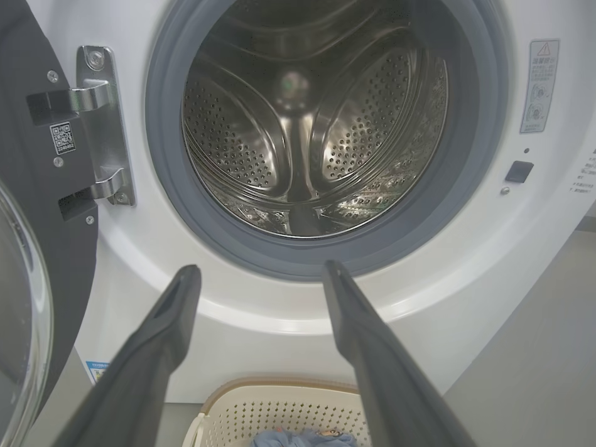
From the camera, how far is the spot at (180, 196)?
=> Approx. 29.5 centimeters
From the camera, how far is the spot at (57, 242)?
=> Approx. 21.6 centimeters
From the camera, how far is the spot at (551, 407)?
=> Approx. 61.2 centimeters
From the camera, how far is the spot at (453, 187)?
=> Approx. 32.5 centimeters
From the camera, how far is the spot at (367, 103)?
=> Approx. 58.3 centimeters
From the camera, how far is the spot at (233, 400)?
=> Approx. 43.2 centimeters
